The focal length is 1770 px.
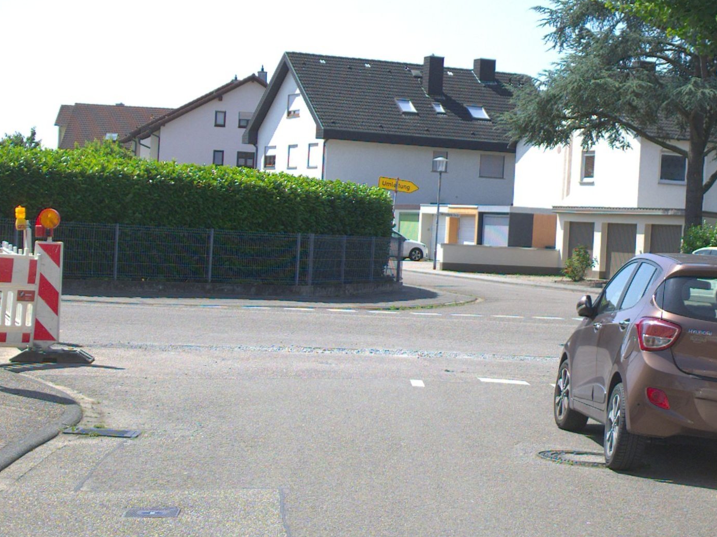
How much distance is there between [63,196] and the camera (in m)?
32.5

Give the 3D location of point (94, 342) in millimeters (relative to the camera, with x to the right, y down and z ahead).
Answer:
(-3026, 841, 20334)

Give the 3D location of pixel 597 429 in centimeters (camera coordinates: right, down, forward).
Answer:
(191, 127, 1412)

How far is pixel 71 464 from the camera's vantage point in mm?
11514

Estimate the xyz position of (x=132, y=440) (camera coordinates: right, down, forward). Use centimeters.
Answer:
(-164, 124, 1289)

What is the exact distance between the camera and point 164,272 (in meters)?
34.2

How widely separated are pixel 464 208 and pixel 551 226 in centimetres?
592

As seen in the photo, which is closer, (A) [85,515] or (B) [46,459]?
(A) [85,515]

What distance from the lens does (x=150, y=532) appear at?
28.9 feet

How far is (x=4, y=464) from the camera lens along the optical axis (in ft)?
36.1

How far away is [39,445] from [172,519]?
2910mm

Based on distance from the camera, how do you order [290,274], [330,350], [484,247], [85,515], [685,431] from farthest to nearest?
[484,247], [290,274], [330,350], [685,431], [85,515]

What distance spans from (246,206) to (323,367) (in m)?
16.5

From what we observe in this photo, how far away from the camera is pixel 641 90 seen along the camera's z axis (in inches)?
2095

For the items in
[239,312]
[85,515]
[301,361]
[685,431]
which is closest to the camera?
[85,515]

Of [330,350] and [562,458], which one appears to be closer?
[562,458]

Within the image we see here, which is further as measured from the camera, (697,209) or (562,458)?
(697,209)

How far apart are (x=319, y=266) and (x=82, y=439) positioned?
24324 mm

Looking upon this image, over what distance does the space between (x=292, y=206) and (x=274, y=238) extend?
0.74m

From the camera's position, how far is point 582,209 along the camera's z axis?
68.5 m

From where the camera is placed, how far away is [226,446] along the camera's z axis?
12.5m

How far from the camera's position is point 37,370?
17660mm

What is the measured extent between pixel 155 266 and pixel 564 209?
4161 centimetres
